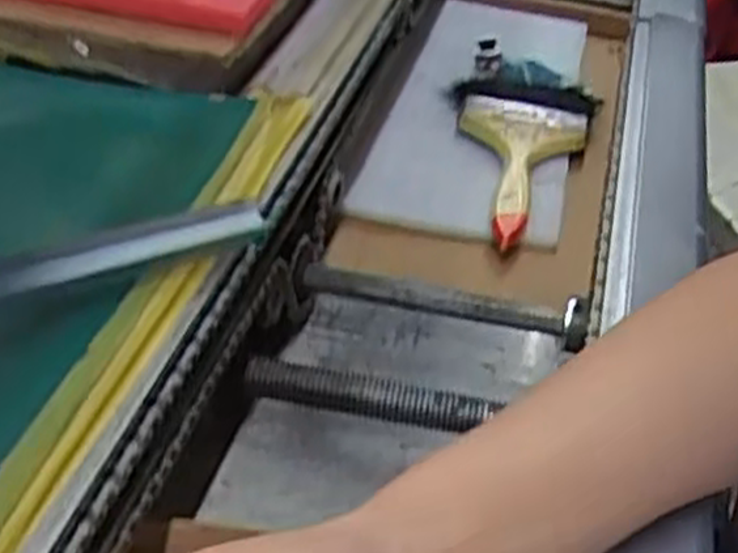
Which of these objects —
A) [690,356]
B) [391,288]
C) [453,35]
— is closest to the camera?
[690,356]

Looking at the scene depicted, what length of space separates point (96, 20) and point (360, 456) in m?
0.298

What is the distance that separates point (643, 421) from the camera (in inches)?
12.75

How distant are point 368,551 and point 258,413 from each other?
0.908ft

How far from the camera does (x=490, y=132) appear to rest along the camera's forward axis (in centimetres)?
76.8

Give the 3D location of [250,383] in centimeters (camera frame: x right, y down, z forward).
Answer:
(-5.9, 5.4, 53.0)

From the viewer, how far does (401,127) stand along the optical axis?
2.514 ft

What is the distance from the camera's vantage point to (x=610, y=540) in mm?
325

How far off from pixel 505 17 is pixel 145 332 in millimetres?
600

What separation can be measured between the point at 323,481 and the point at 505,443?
8.50 inches

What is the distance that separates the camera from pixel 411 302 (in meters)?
0.590

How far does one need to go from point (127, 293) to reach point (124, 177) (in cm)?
13.5

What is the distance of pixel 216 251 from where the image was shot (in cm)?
45.5

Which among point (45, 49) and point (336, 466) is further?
point (45, 49)

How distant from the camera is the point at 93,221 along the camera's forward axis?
57.5 cm

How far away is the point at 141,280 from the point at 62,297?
0.032m

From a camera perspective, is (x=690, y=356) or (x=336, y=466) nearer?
(x=690, y=356)

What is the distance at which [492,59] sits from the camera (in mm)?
876

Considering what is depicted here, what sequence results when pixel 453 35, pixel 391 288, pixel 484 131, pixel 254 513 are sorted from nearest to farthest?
pixel 254 513, pixel 391 288, pixel 484 131, pixel 453 35

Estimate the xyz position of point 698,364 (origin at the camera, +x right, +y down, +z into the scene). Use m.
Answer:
(0.111, 0.030, 0.336)

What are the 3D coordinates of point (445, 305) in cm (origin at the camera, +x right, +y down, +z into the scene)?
(4.4, 1.6, 58.5)

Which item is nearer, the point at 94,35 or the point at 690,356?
the point at 690,356

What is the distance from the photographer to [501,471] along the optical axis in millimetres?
305
